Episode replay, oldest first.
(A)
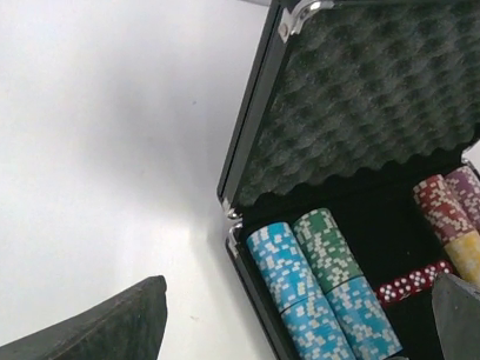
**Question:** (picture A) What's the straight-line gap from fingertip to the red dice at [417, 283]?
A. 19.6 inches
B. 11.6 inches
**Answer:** B

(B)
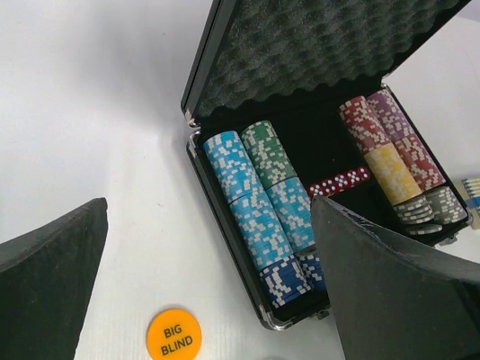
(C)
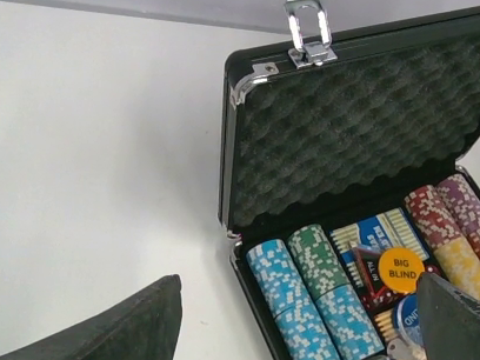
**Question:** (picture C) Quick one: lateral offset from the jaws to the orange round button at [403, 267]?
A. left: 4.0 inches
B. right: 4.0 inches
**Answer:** B

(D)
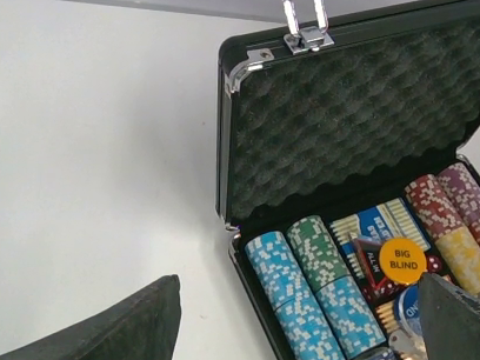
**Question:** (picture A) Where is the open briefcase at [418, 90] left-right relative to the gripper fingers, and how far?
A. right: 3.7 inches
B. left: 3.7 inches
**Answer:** A

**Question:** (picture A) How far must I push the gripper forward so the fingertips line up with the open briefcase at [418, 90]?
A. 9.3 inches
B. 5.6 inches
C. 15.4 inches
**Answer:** A

